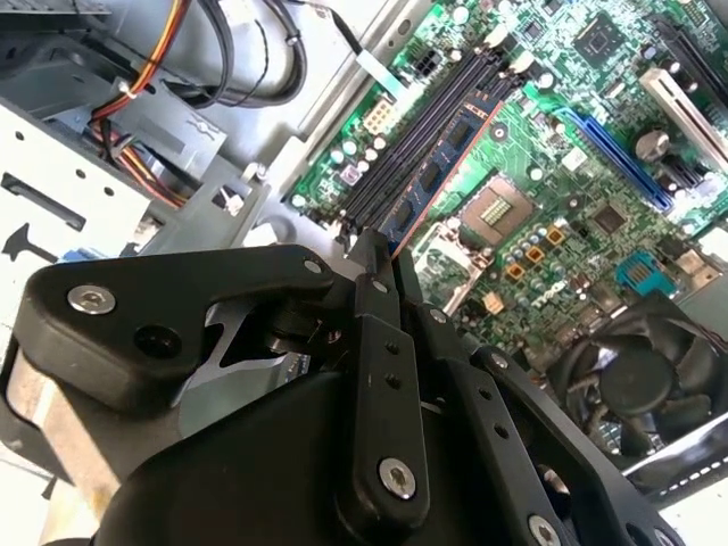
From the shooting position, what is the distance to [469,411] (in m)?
0.084

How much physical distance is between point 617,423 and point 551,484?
0.667 feet

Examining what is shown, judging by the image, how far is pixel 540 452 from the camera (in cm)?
9.8

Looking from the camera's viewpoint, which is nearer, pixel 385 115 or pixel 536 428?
pixel 536 428

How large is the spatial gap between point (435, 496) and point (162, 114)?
0.240 m

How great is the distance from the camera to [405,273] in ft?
0.459

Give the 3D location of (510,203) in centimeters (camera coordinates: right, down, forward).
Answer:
(10.1, -4.7, 30.8)

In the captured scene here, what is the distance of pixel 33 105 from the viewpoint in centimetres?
22.0

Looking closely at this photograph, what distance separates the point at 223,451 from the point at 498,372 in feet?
0.238

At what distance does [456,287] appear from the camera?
0.339 metres

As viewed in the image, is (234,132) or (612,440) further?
(234,132)

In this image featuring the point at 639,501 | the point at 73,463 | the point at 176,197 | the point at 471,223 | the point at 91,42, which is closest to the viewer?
the point at 73,463

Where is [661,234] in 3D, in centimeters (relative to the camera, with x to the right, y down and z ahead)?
(21.6, -2.7, 32.2)

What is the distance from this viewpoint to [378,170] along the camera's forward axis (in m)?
0.293

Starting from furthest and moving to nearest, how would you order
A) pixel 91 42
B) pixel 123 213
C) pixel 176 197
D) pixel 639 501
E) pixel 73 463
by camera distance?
pixel 176 197 > pixel 91 42 > pixel 123 213 > pixel 639 501 > pixel 73 463

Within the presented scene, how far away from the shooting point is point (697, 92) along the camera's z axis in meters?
0.266

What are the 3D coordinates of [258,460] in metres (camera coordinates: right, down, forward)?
(-0.015, 0.026, 0.063)

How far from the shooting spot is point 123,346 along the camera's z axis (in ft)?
0.211

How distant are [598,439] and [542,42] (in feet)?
0.771

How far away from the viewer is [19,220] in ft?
0.527

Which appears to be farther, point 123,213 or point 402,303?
point 123,213

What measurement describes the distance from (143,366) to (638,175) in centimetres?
31.8

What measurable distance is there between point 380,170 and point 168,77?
0.134 m
